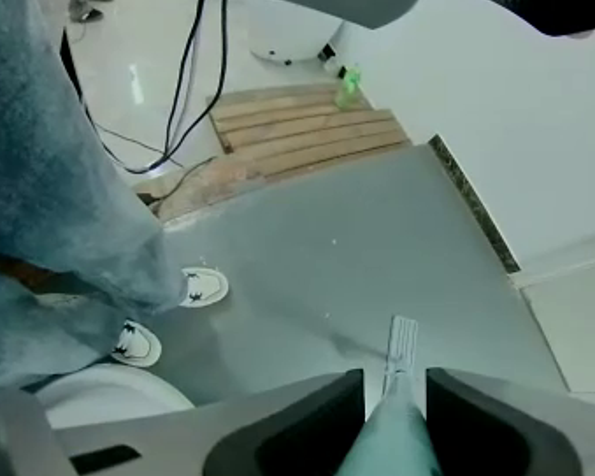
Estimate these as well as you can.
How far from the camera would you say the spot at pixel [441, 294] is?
About 44.6in from the camera.
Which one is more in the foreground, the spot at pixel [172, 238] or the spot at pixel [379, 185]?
The spot at pixel [172, 238] sits closer.
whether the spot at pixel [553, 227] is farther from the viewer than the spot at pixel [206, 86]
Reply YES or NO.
NO
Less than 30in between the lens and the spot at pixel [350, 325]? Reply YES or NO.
NO
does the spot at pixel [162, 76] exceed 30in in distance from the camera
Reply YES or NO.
YES
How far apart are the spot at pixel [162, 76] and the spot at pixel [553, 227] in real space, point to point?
It comes to 102.9in.
